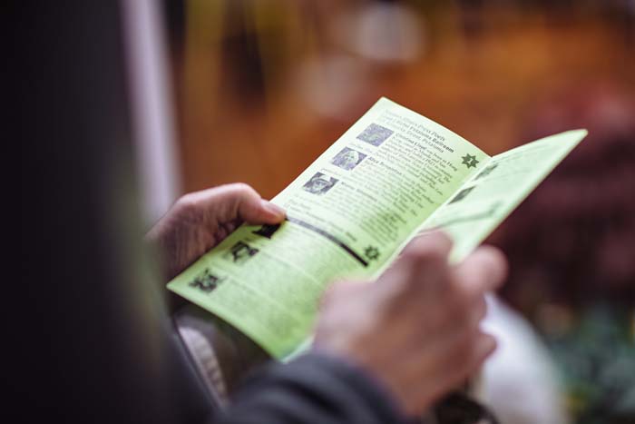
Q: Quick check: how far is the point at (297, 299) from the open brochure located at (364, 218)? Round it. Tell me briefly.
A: 7cm or so.
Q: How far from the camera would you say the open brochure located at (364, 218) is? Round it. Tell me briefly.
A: It's about 61cm away.
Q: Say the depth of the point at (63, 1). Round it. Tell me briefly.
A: Roughly 43cm from the viewpoint.
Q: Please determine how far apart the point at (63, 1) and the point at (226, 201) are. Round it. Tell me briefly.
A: Roughly 23cm.
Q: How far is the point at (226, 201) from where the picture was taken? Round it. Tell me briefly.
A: 64cm from the camera.
